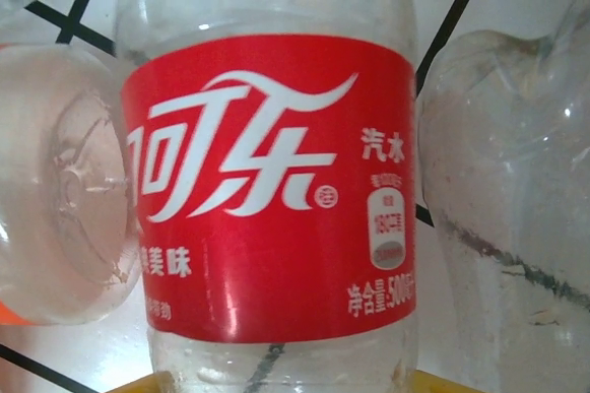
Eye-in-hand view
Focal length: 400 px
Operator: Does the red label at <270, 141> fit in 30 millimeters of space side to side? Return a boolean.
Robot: false
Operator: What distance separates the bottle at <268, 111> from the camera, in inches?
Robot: Its depth is about 2.3 inches.
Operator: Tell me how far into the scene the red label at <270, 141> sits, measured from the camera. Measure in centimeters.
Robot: Roughly 5.9 centimeters.
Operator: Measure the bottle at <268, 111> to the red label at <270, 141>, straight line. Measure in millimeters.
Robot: About 4 millimeters.
